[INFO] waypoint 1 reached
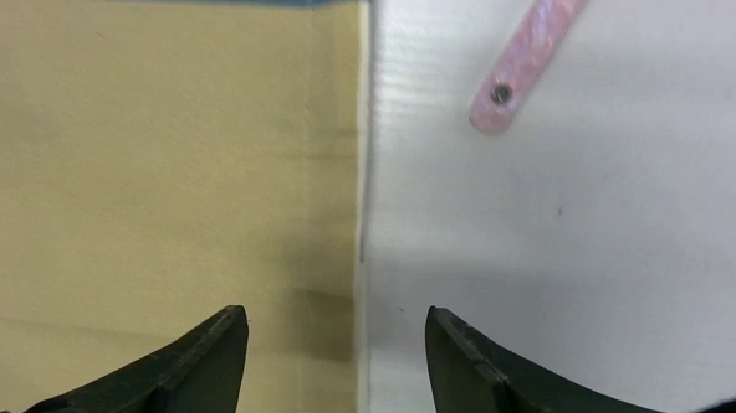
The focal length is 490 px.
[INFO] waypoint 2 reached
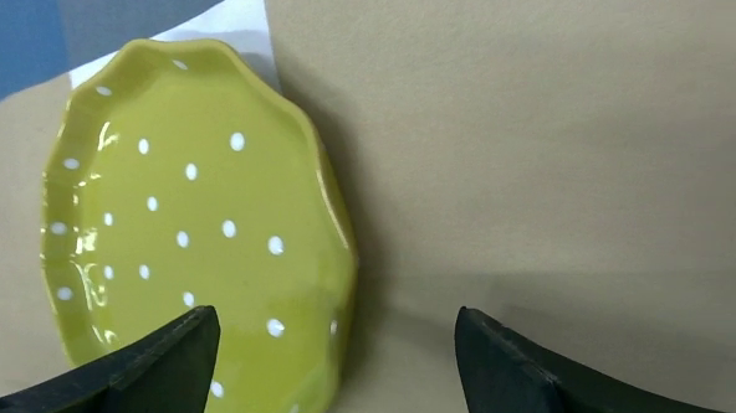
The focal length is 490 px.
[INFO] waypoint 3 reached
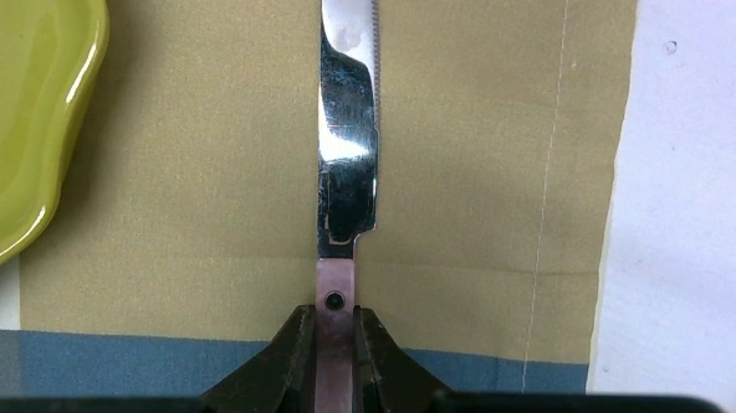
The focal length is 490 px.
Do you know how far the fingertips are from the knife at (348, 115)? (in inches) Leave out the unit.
2.4
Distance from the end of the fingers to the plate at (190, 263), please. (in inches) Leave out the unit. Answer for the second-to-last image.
4.0
